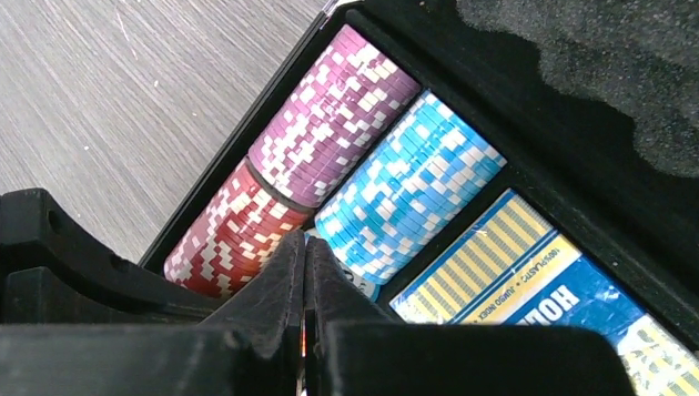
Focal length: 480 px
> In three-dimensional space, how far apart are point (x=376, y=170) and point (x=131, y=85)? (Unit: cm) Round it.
19 cm
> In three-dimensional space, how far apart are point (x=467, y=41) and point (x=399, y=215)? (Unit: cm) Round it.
6 cm
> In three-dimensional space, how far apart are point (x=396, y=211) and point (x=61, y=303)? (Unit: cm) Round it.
11 cm
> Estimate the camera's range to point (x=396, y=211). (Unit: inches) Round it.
7 in
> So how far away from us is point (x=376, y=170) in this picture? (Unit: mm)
177 mm
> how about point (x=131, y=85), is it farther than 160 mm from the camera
Yes
